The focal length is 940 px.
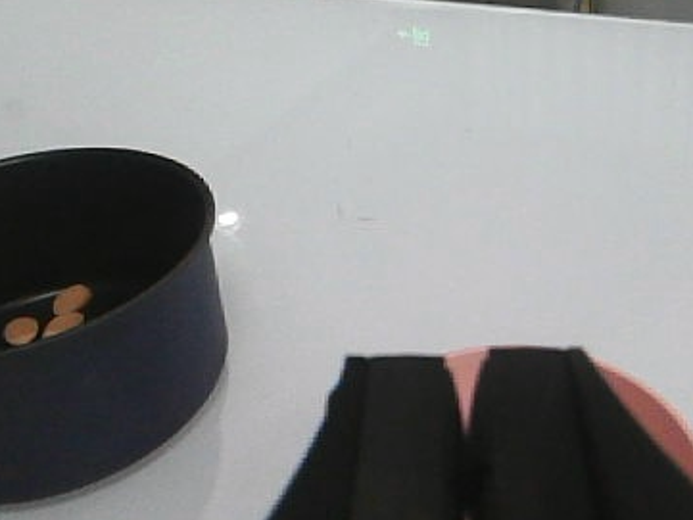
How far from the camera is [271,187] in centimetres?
64.3

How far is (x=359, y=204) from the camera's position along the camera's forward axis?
613 millimetres

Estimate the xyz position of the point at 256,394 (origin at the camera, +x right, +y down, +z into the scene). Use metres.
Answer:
(-0.043, 0.064, 0.472)

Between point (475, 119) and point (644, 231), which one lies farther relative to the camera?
point (475, 119)

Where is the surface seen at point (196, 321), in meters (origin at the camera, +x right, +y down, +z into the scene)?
(-0.066, 0.027, 0.439)

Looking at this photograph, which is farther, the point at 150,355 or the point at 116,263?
the point at 116,263

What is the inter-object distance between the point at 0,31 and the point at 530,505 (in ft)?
3.149

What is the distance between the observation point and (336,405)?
0.106 meters

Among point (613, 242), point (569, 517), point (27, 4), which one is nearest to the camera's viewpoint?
point (569, 517)

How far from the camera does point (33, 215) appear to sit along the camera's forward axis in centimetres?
52.5

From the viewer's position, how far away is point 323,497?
0.090 metres

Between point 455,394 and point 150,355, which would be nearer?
point 455,394

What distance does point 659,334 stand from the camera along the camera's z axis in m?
0.477

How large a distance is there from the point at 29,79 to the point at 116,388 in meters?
0.512

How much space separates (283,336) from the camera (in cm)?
50.7

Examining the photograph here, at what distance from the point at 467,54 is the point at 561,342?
0.394 meters

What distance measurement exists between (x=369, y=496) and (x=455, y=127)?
0.619 metres

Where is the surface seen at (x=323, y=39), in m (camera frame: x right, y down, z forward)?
(-0.022, -0.204, 0.865)

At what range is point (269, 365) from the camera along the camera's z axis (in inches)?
19.26

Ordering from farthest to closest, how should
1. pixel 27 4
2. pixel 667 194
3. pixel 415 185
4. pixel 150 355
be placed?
pixel 27 4 → pixel 415 185 → pixel 667 194 → pixel 150 355

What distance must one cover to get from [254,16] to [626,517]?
0.901m

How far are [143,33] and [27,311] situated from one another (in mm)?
457

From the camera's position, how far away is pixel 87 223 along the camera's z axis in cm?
53.5
